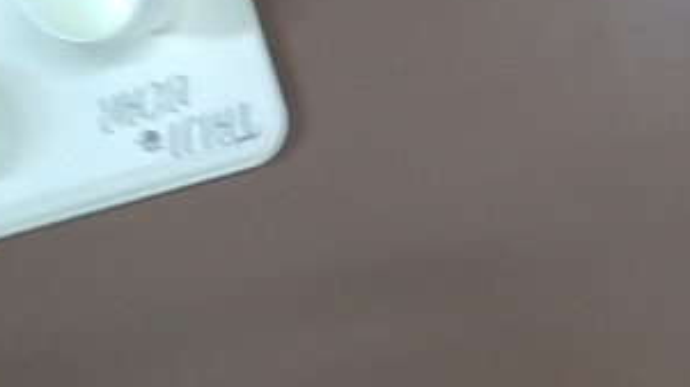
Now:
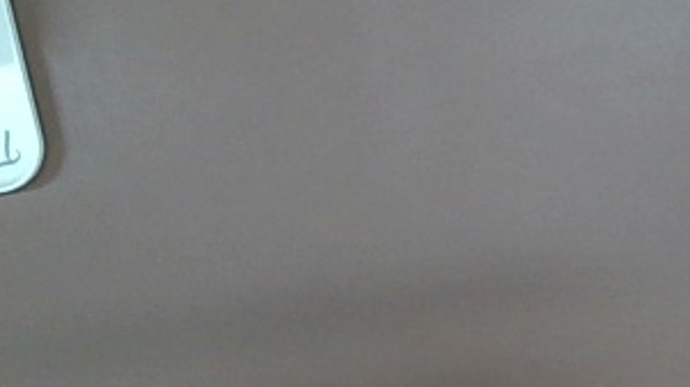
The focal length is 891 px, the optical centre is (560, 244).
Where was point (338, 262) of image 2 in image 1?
[599, 207]
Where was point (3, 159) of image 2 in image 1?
[242, 134]
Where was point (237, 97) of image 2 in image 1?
[484, 45]
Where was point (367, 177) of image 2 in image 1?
[625, 116]
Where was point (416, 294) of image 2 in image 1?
[681, 232]
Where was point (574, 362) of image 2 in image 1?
out of view
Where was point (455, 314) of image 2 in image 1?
out of view
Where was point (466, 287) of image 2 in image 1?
out of view
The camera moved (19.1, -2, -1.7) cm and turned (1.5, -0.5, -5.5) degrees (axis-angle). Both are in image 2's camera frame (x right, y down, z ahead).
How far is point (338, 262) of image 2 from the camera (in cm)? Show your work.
Match in image 1: (599, 207)
Lens distortion: small
With the camera's turn undone = (599, 207) rotated by (-1.5, 0.5, 5.5) degrees = (609, 235)
Parallax in x = 609 − 338 = 271 px
Pixels from centre = 609 − 560 = 49 px
Depth = (focal length × move right − pixels from centre × move ahead) ÷ parallax = (891 × 19.1 − 49 × (-1.7)) ÷ 271 = (17018.1 − (-83.3)) ÷ 271 = 17101.4 ÷ 271 = 63.1 cm
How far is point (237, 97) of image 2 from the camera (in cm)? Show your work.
Match in image 1: (484, 45)
Lens distortion: small
With the camera's turn undone = (484, 45) rotated by (-1.5, 0.5, 5.5) degrees = (510, 63)
Parallax in x = 510 − 237 = 273 px
Pixels from centre = 510 − 560 = -50 px
Depth = (focal length × move right − pixels from centre × move ahead) ÷ parallax = (891 × 19.1 − (-50) × (-1.7)) ÷ 273 = (17018.1 − 85) ÷ 273 = 16933.1 ÷ 273 = 62.0 cm
